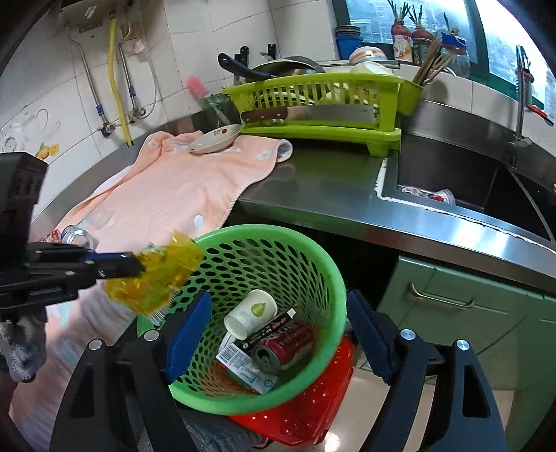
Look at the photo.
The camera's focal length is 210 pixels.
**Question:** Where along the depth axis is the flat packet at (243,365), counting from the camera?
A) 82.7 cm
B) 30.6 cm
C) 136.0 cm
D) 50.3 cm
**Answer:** B

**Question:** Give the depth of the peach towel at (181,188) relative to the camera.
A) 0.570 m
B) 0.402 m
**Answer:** B

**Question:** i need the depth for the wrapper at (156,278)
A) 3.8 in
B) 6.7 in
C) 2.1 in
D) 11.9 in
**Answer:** B

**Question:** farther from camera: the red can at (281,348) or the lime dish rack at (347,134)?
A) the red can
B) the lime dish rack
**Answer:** B

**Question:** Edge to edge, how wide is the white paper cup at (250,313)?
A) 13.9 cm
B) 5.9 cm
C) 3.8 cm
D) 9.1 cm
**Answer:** B

